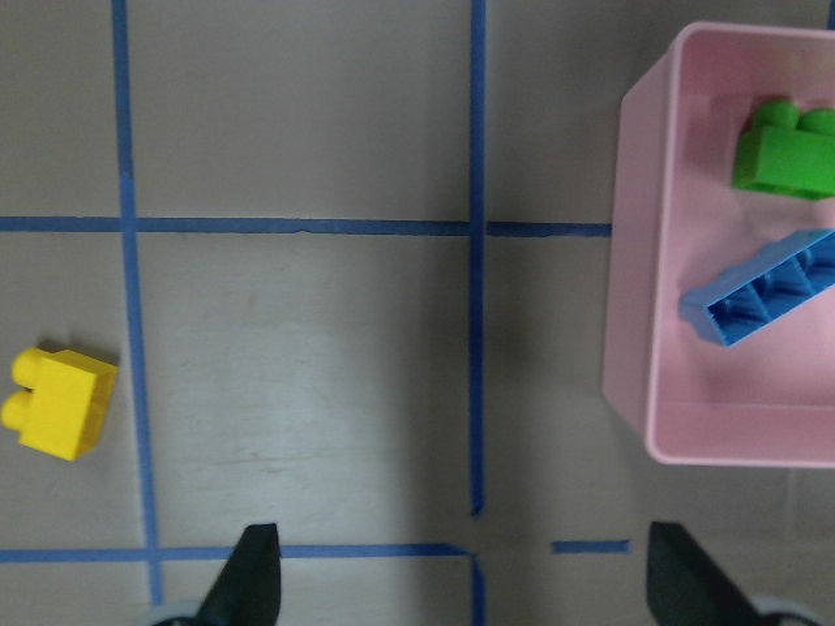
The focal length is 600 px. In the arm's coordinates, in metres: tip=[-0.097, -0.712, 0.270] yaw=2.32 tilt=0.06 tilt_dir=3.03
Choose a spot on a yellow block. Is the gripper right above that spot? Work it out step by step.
Yellow block: pixel (59, 416)
Going straight down, the gripper lands at: (422, 368)
Offset right in the picture ≈ -0.240 m
Offset up in the picture ≈ -0.021 m
Picture right, in the arm's axes = (cos(yaw), sin(yaw)) = (cos(2.32), sin(2.32)) = (-0.681, 0.732)
Picture up, in the arm's axes = (-sin(yaw), cos(yaw)) = (-0.732, -0.681)
Move = offset right * picture right + offset up * picture up = -0.240 * (-0.681, 0.732) + (-0.021) * (-0.732, -0.681) = (0.179, -0.161) m
Target = tip + move = (-0.097, -0.712) + (0.179, -0.161) = (0.082, -0.873) m
Length of the move = sqrt(0.179^2 + (-0.161)^2) = 0.241 m
Lined up (within 0.02 m)? 0.241 >= 0.02, so no
